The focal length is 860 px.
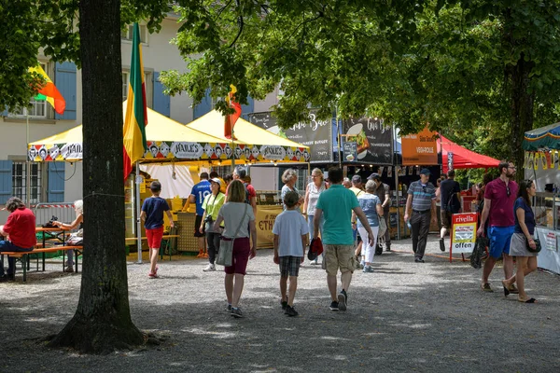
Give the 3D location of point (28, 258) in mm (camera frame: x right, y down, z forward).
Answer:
(-4574, 1315, 15641)

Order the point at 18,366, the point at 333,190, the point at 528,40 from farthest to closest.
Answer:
the point at 528,40 > the point at 333,190 > the point at 18,366

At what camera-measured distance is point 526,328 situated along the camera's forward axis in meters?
9.53

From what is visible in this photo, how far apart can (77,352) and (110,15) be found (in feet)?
10.4

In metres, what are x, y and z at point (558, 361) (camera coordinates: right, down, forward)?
(2.51, 1.57, 7.74)

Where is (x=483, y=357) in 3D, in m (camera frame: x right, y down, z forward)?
(1.86, 1.56, 7.82)

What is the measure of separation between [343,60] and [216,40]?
10.8 ft

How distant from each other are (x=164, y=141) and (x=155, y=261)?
4.42m

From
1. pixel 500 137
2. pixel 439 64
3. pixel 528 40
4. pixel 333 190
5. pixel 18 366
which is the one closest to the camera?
pixel 18 366

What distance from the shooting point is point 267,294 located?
12336 millimetres

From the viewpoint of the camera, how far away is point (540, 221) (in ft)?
53.7

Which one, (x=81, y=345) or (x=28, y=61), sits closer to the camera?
(x=81, y=345)

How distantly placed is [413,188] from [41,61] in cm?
1529

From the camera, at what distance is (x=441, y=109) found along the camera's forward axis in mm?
18422

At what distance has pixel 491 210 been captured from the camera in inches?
477

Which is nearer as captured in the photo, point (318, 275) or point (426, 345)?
point (426, 345)

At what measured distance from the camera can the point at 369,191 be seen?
52.7 feet

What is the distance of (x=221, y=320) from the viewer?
9984mm

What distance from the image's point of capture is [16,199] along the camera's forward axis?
48.6ft

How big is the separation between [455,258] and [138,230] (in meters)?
6.68

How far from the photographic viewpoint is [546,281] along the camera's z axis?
46.5 feet

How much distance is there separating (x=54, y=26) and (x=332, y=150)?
11.6 metres

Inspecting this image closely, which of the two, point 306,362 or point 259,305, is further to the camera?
point 259,305
